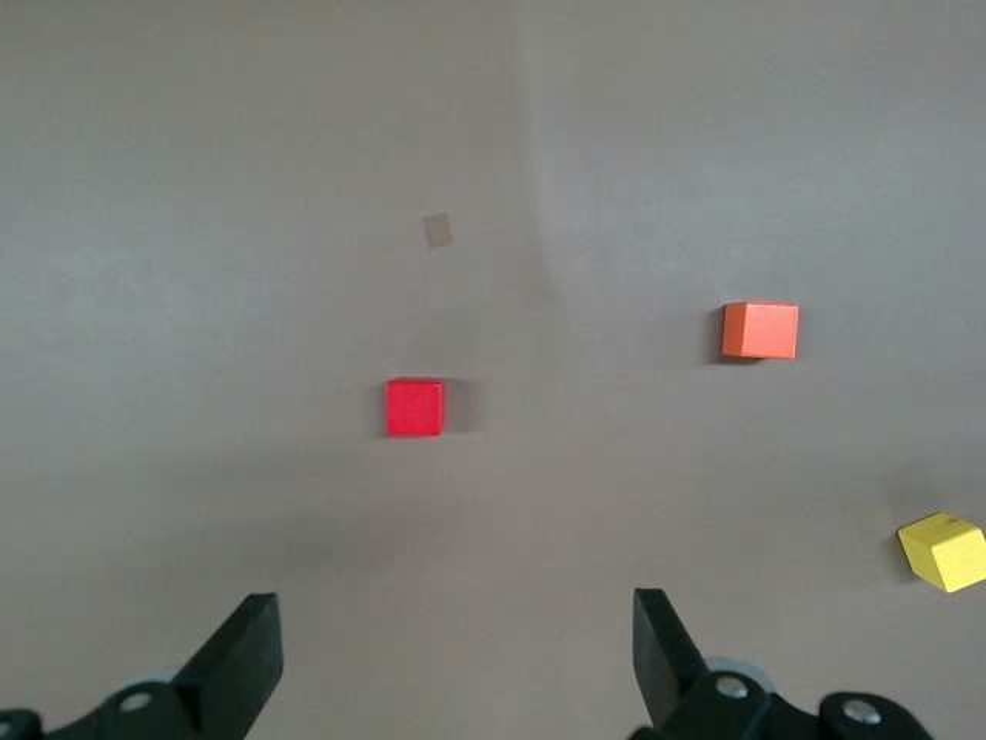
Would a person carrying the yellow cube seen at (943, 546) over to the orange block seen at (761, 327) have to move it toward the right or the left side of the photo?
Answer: Left
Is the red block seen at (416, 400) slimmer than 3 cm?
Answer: No
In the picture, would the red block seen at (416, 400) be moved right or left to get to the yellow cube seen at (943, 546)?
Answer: Right
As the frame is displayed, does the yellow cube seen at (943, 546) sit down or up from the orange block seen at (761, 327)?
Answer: Down
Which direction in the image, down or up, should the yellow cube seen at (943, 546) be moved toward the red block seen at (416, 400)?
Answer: Up
